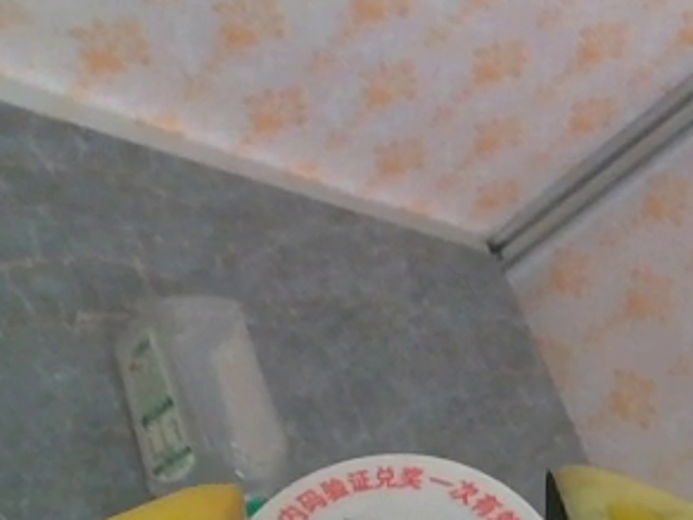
How far is pixel (473, 205) from where the picture was taken in millimetres?
914

In this picture, how far from the camera is pixel (573, 157) in millimetres?
898

Pick the nearer of pixel (618, 461) and pixel (238, 516).
pixel (238, 516)

